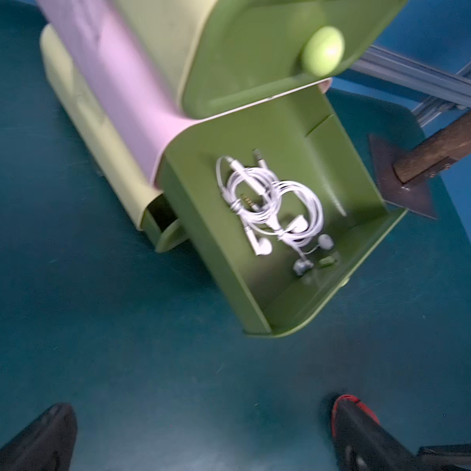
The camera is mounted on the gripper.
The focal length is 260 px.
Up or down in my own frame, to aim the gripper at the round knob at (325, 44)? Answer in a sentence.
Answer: For pointing at the round knob at (325, 44), the required vertical shift in gripper coordinates is up.
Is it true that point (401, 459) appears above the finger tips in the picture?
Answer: No.
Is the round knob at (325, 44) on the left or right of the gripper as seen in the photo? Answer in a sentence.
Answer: The lateral correction needed for the round knob at (325, 44) is to the right.
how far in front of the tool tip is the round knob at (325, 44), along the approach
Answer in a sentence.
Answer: Projected onto the approach axis, the distance from the fingertips to the round knob at (325, 44) comes to 12.2 cm.
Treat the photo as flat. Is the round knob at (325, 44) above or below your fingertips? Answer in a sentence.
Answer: The round knob at (325, 44) appears above the fingertips in the photo.
